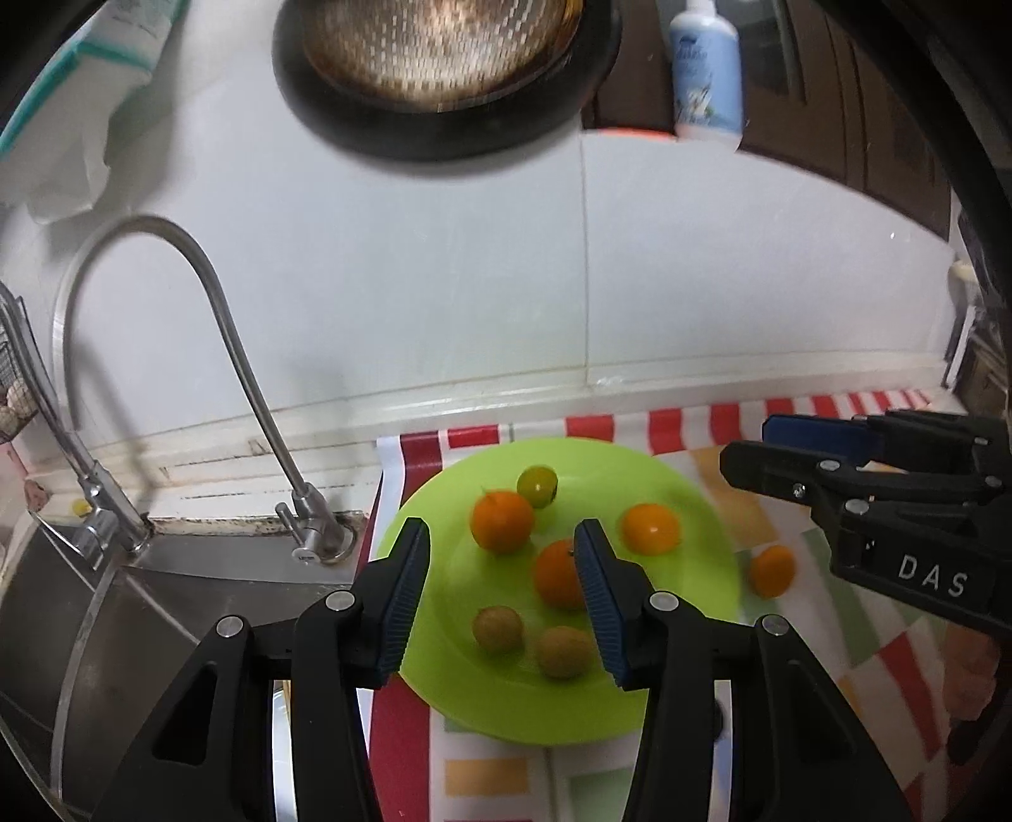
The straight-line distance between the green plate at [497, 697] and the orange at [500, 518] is 103 mm.
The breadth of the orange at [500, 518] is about 38 mm.
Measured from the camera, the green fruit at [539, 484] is 250 mm away.
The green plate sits 154 mm from the camera.
